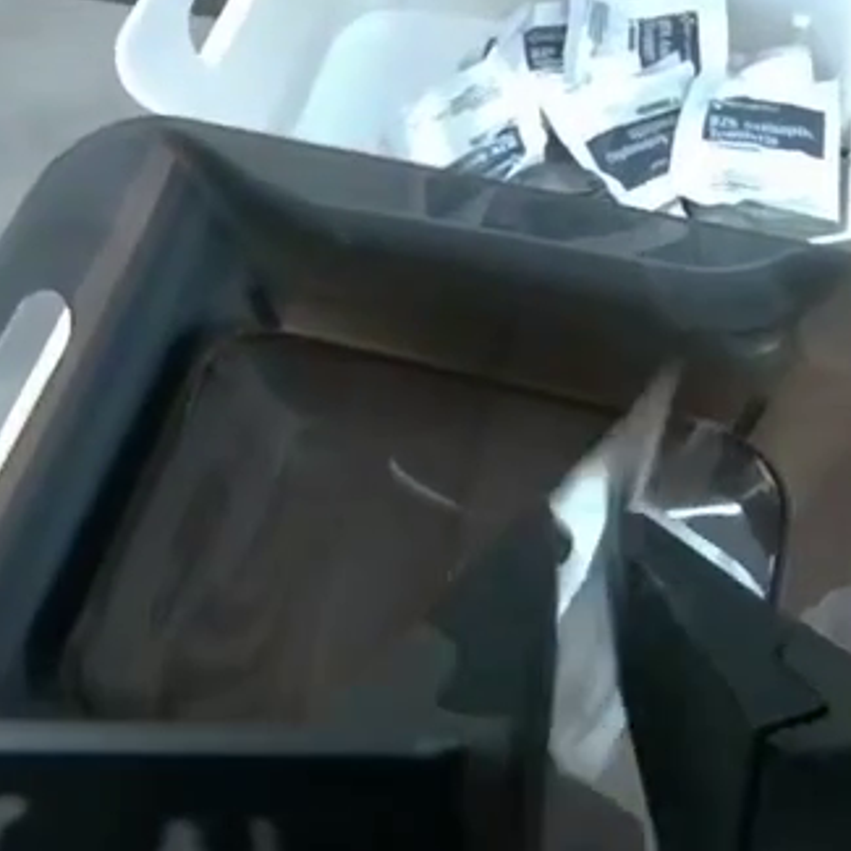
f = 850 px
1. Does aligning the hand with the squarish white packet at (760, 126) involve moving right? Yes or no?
Yes
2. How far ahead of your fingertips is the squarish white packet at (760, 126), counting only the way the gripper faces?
Something like 17.0 centimeters.
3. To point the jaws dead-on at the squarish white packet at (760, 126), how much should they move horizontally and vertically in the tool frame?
Move 6.0 centimeters to the right and 4.9 centimeters up.
